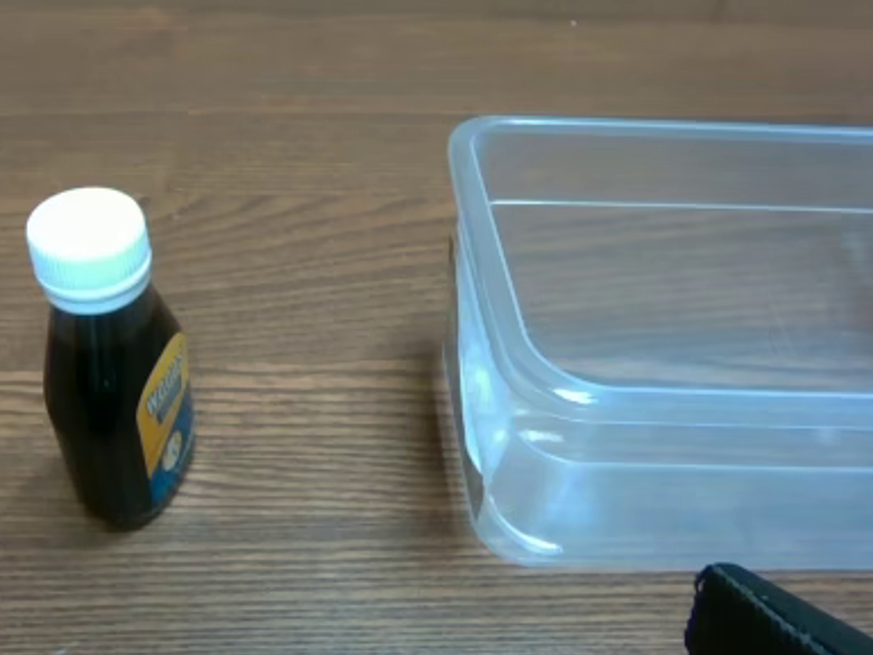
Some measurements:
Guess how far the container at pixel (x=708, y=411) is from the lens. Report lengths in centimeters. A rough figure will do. 17 centimeters.
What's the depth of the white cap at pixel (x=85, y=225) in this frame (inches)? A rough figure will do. 7 inches.
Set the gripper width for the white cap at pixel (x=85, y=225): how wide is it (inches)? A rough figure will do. 1 inch.
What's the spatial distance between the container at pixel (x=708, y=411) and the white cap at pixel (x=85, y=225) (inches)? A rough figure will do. 6 inches.
